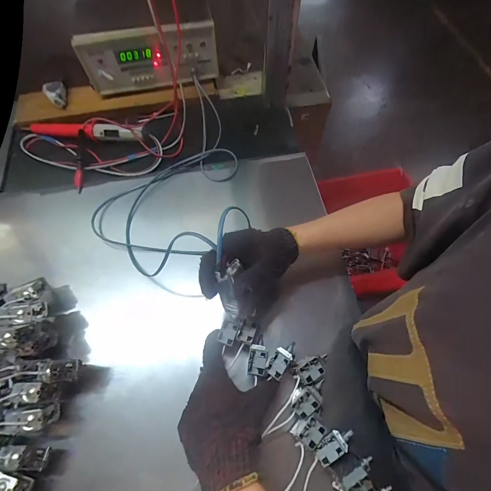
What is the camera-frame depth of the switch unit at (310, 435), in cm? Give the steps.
Edges: (296, 421), (320, 441)
Physical span parallel to the image plane ≈ 3.9 cm
Span in the image = sqrt((320 - 296)^2 + (441 - 421)^2) = 31 px
Focal length ≈ 290 px
Distance from the camera = focal length * physical span / span in the image = 290 * 3.9 / 31 = 36.5 cm
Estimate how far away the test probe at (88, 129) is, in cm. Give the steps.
Edges: (31, 131), (142, 131)
Physical span parallel to the image plane ≈ 23.6 cm
Span in the image = 142 - 31 = 111 px
Distance from the camera = focal length * physical span / span in the image = 290 * 23.6 / 111 = 61.7 cm
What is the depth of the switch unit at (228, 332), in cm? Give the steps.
Edges: (232, 320), (224, 345)
Physical span parallel to the image plane ≈ 3.6 cm
Span in the image = sqrt((232 - 224)^2 + (345 - 320)^2) = 26 px
Distance from the camera = focal length * physical span / span in the image = 290 * 3.6 / 26 = 40.2 cm
